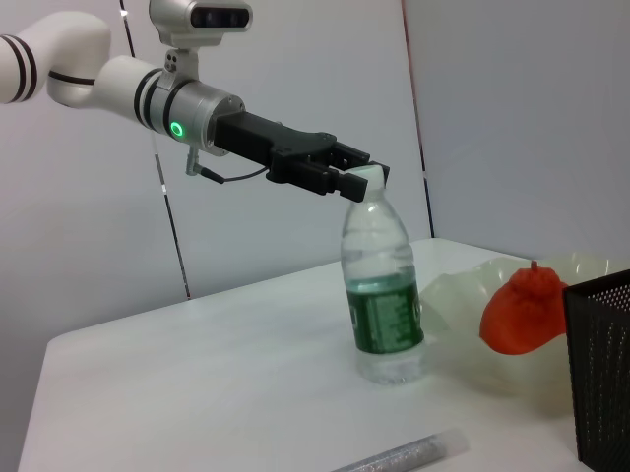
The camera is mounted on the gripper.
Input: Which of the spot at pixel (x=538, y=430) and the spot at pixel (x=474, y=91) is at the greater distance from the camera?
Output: the spot at pixel (x=474, y=91)
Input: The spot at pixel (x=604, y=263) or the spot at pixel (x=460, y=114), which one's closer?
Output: the spot at pixel (x=604, y=263)
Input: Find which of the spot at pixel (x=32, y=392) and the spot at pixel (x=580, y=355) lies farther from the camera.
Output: the spot at pixel (x=32, y=392)
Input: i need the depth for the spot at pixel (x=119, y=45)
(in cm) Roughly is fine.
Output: approx. 81 centimeters
